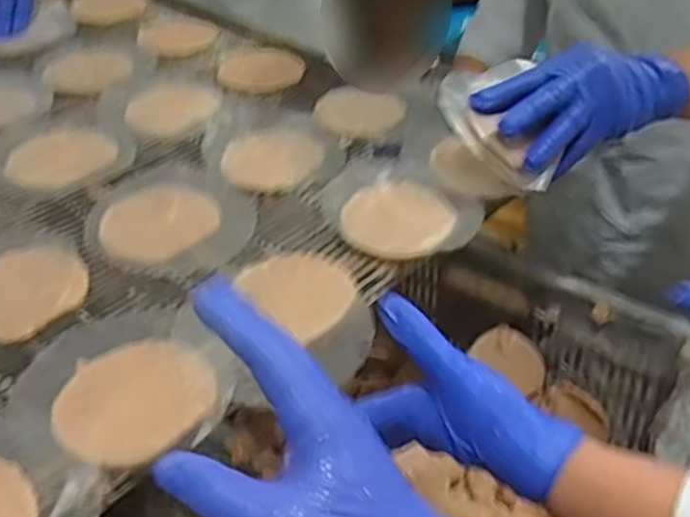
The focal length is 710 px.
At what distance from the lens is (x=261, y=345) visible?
302mm

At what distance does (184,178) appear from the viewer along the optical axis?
0.570 metres

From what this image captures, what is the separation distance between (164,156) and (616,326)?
0.455m

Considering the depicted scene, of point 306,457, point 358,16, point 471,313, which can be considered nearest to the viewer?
point 306,457

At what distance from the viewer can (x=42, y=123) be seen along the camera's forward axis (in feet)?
2.140

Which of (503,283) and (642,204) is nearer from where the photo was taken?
(503,283)

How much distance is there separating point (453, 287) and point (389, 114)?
25.8cm

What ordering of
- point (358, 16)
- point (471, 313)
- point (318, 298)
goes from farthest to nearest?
1. point (358, 16)
2. point (471, 313)
3. point (318, 298)

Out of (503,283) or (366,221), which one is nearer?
(366,221)

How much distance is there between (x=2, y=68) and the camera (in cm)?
72.4

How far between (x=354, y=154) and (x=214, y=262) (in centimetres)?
16.4

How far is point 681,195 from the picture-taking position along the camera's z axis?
851 millimetres

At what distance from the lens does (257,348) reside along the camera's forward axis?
300 millimetres

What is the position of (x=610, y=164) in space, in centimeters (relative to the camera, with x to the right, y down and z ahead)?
(32.4, -11.5, 87.4)

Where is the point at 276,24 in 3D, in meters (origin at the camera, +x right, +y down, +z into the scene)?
(-0.104, -0.354, 1.080)

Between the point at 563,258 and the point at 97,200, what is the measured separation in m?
0.653

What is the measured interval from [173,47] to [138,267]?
0.364 m

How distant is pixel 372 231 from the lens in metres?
0.523

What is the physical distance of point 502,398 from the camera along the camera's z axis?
15.73 inches

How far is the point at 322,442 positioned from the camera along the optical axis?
0.284m

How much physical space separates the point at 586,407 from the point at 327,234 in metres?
0.410

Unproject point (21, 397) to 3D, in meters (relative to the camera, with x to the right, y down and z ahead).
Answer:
(-0.186, 0.080, 0.411)

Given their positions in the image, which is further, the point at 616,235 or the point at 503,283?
the point at 616,235
